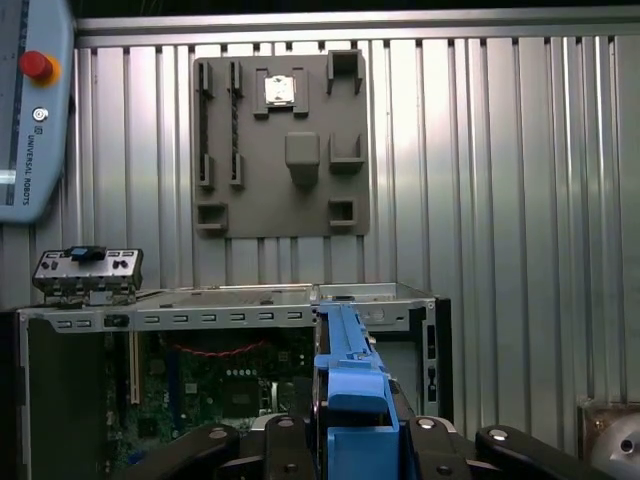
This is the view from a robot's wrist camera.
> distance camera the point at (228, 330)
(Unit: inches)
12.5 inches
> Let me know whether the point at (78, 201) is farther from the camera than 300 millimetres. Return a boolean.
true
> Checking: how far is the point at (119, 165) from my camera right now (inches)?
18.9 inches
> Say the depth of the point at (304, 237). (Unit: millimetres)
478 millimetres
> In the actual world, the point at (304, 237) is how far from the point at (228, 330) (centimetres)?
18.6 centimetres
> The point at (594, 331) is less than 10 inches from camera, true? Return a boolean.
false
